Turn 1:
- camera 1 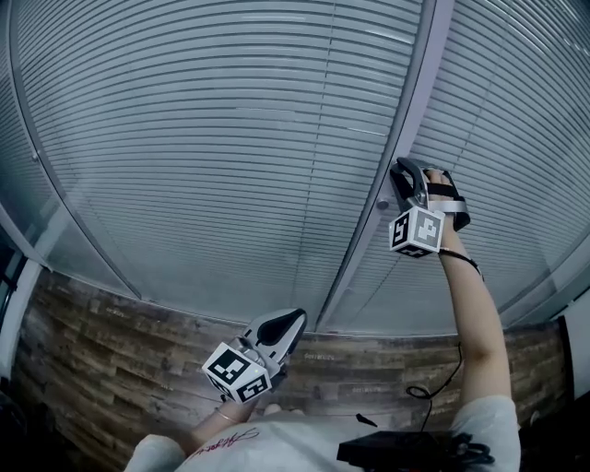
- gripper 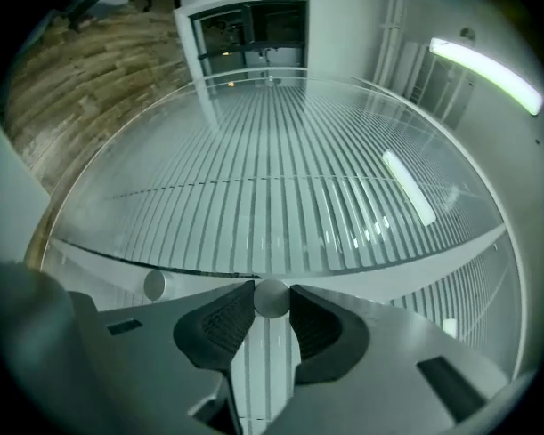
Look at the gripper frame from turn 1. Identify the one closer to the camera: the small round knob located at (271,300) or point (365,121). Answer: the small round knob located at (271,300)
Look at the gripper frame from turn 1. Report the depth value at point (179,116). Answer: approximately 0.422 m
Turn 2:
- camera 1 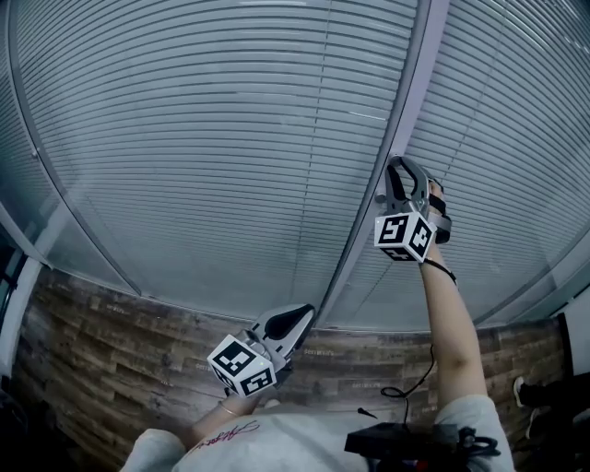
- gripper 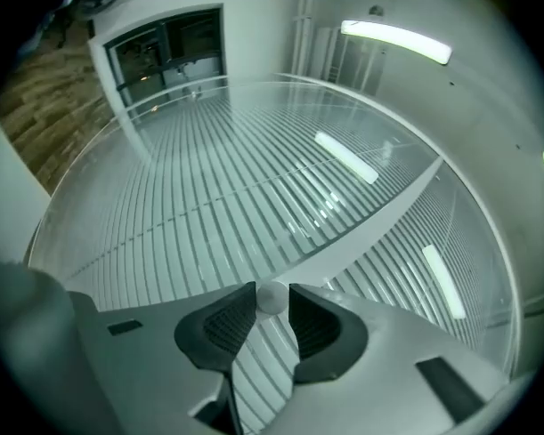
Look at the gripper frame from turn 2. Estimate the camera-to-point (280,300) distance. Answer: approximately 0.111 m
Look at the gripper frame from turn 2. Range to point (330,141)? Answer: approximately 0.341 m
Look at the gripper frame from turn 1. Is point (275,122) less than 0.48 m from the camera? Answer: yes
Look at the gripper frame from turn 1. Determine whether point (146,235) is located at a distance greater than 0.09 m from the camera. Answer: yes
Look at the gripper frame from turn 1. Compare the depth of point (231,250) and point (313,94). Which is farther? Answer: point (313,94)
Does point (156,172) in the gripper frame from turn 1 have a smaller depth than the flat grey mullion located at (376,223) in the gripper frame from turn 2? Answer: no
